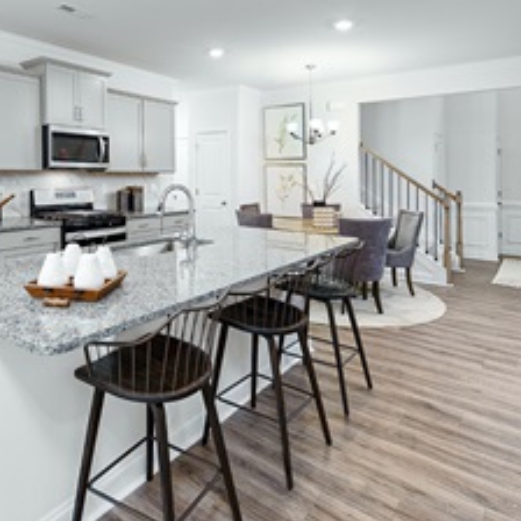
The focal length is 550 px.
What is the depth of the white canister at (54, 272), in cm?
183.5
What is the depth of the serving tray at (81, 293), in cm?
183.1
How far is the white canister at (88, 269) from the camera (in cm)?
183.9
